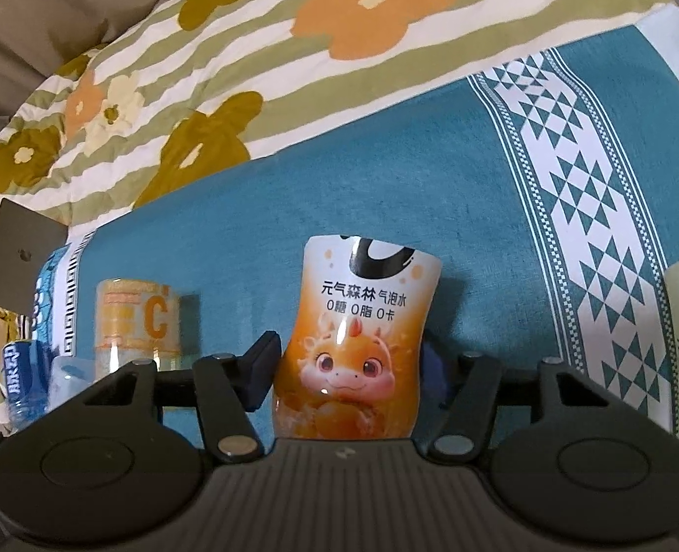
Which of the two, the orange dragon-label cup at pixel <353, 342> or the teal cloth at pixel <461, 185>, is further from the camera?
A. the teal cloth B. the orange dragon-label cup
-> A
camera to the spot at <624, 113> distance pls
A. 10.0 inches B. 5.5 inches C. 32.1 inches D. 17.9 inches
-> B
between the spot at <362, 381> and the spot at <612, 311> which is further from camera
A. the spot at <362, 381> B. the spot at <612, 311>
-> B
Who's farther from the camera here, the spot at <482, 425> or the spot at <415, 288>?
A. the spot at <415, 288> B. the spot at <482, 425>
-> A
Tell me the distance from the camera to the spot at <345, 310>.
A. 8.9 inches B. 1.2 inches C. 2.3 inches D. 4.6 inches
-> D
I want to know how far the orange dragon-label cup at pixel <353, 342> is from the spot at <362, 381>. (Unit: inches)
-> 0.5 inches
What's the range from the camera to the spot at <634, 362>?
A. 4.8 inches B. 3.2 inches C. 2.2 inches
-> A
